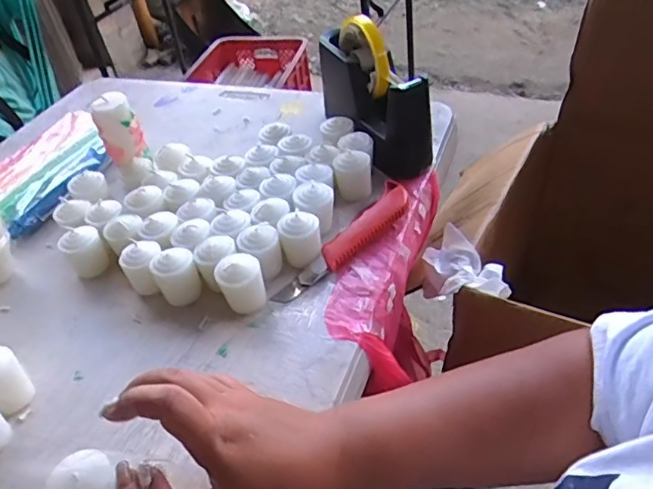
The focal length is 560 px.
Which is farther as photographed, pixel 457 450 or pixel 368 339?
pixel 368 339

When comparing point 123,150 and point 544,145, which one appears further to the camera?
point 544,145

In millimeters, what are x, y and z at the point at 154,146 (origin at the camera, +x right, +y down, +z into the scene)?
(-228, -131, 758)

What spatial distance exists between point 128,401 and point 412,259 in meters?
0.33

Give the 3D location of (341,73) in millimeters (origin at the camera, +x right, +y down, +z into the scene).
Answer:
(16, -188, 625)

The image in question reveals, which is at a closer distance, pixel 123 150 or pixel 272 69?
pixel 123 150

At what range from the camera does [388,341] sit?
1.645 ft

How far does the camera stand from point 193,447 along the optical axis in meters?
0.31

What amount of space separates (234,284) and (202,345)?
0.192ft

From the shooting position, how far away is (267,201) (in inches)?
21.15

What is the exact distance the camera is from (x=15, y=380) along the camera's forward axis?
445 millimetres

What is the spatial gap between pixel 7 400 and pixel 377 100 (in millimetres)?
448

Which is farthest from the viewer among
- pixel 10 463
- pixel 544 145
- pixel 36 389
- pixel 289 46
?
pixel 289 46

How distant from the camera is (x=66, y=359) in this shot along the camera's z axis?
489mm

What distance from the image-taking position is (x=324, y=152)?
0.59 m

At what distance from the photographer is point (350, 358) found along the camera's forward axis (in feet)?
1.45

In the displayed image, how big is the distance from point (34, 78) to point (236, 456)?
4.242 feet

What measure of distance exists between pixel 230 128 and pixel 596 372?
559 mm

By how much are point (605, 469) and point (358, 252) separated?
0.31 meters

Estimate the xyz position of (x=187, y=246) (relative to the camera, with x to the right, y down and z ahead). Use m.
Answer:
(-0.126, 0.002, 0.516)

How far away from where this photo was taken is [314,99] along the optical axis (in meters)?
0.77

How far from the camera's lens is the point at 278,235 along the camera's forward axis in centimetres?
50.5

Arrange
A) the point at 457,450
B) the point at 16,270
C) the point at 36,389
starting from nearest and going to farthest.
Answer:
the point at 457,450
the point at 36,389
the point at 16,270
